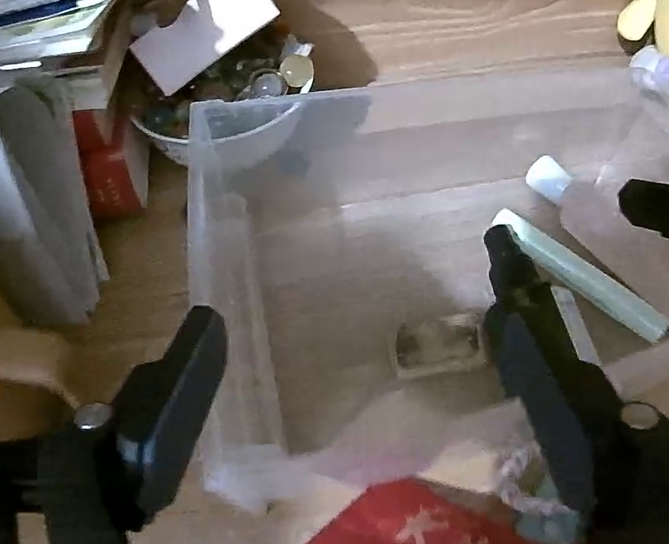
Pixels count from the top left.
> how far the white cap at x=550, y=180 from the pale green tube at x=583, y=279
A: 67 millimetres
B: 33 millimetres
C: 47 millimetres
A
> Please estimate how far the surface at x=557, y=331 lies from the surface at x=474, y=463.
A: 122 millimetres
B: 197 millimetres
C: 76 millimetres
A
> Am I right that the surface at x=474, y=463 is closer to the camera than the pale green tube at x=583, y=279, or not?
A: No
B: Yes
B
